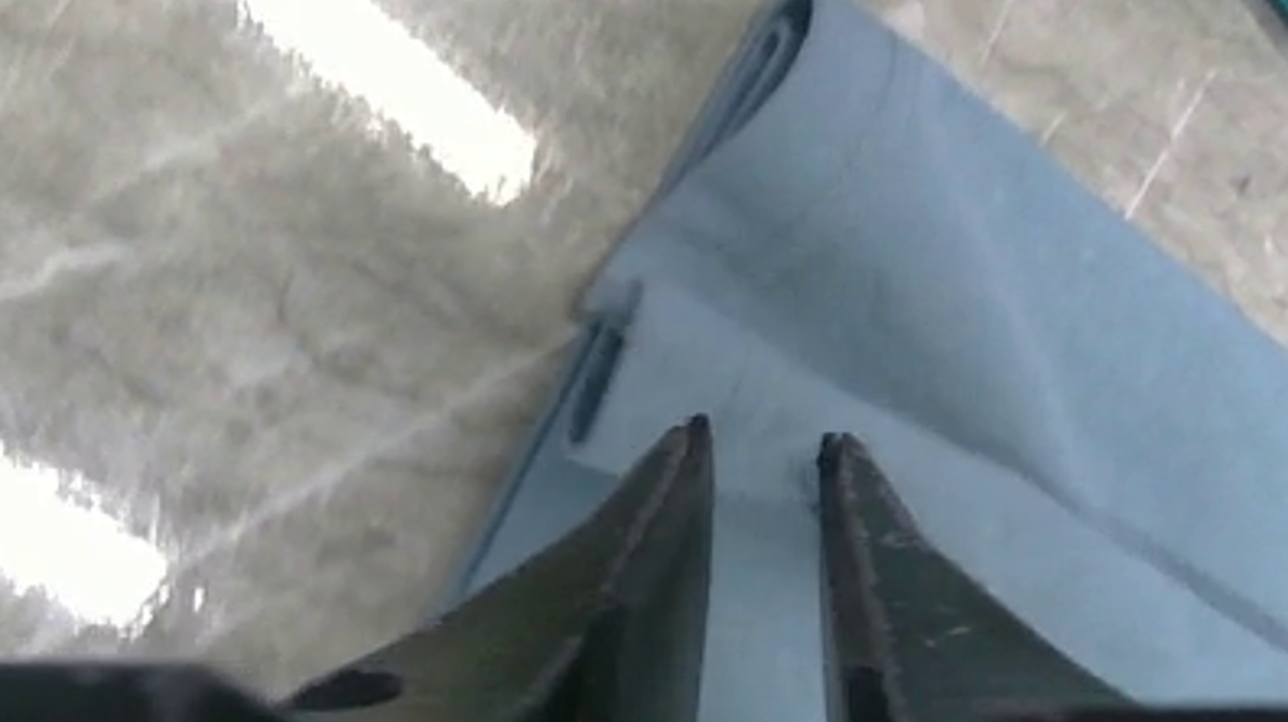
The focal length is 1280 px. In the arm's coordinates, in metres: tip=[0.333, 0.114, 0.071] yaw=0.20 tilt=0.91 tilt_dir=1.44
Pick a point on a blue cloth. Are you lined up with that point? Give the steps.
Blue cloth: at (860, 258)
Spot straight below the gripper: (642, 405)
Gap right in the image ~ 0.035 m
Gap up in the image ~ 0.023 m
Image right, in the arm's axes = (cos(yaw), sin(yaw)) = (cos(0.20), sin(0.20)) = (0.980, 0.199)
Image up, in the arm's axes = (-sin(yaw), cos(yaw)) = (-0.199, 0.980)
Move = gap right * image right + gap up * image up = 0.035 * (0.980, 0.199) + 0.023 * (-0.199, 0.980) = (0.030, 0.030) m
Goal = tip + move = (0.333, 0.114) + (0.030, 0.030) = (0.363, 0.144) m
Length of the move = sqrt(0.030**2 + 0.030**2) = 0.042 m
Lined up (within 0.02 m)? 0.042 >= 0.02, so no
